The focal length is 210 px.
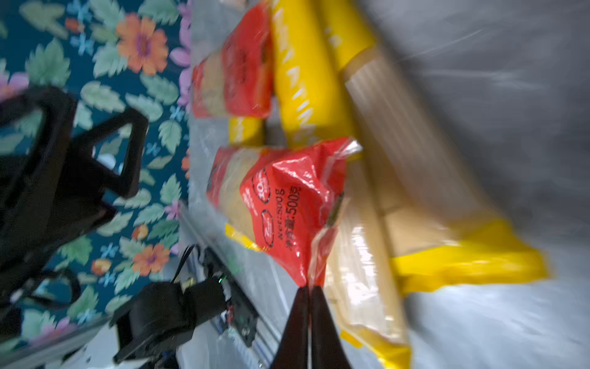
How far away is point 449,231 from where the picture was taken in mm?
117

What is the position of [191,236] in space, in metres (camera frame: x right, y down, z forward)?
(-0.299, 0.139, 0.527)

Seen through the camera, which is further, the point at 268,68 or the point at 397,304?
the point at 268,68

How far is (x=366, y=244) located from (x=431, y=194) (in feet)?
0.18

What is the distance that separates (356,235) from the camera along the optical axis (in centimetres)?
15.2

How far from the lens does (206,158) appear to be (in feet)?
1.41

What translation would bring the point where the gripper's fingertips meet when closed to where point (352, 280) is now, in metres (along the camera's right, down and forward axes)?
(0.035, 0.024, 0.064)

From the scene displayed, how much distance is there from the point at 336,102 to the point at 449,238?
0.352 feet

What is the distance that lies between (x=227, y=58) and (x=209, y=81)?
0.09 m

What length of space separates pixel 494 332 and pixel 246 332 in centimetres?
33.4

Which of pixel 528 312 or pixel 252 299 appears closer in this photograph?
pixel 528 312

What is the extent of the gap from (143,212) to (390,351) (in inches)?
24.89

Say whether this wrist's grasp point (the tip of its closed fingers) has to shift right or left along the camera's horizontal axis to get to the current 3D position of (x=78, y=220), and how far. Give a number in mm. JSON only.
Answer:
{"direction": "left", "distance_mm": 165}

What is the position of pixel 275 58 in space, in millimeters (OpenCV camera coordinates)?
(-29, -98, 180)

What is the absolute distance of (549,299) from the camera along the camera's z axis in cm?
11.2

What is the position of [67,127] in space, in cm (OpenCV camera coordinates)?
(-13.2, -2.6, 11.3)

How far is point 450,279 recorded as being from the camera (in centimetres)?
12.5

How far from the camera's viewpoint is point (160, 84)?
489 mm

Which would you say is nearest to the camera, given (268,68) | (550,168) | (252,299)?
(550,168)

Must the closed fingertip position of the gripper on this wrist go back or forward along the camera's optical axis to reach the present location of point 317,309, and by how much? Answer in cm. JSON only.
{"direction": "back", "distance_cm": 1.9}

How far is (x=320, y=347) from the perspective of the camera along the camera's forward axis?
2.39 inches

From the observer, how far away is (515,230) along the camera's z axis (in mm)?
119

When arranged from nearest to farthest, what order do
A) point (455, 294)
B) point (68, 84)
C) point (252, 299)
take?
1. point (455, 294)
2. point (252, 299)
3. point (68, 84)

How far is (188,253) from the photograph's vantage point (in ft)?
1.34

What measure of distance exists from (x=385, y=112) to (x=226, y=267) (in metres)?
0.40

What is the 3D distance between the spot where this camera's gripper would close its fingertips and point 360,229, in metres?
0.07
